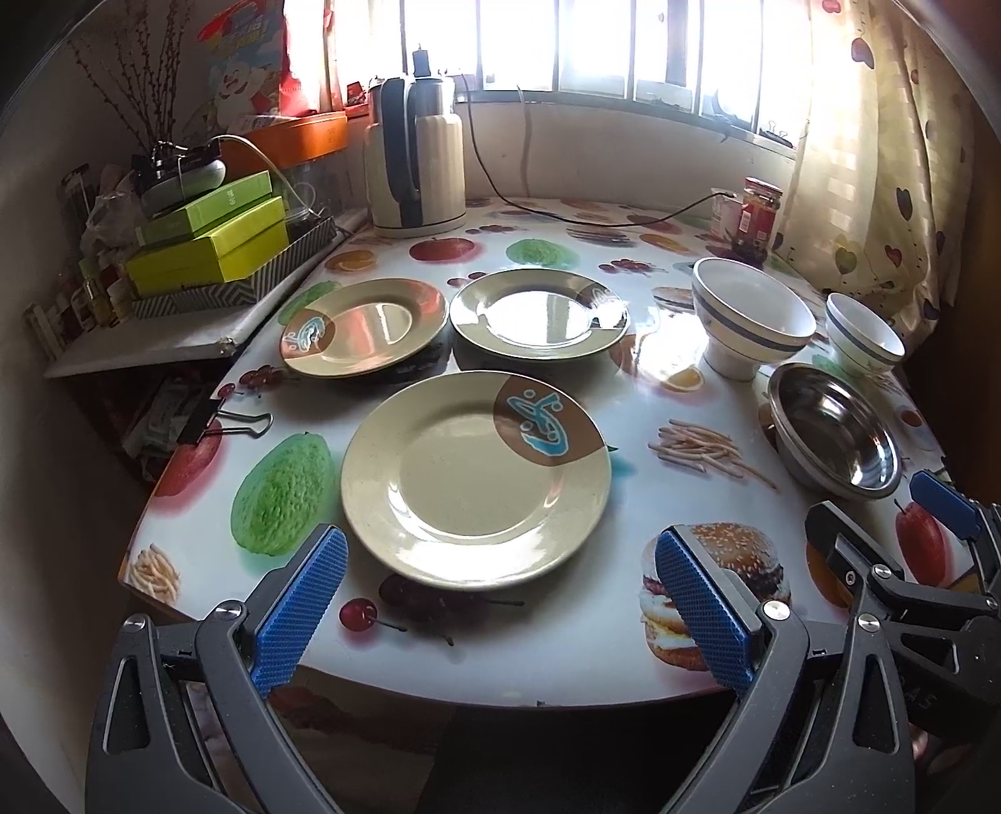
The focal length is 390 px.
Input: If the camera panned right, would the steel bowl located at column 814, row 411's distance from the centre of the view grow?
Output: no
Input: Is the part of the steel bowl located at column 814, row 411 lost if only the left half of the frame is kept?
Output: yes
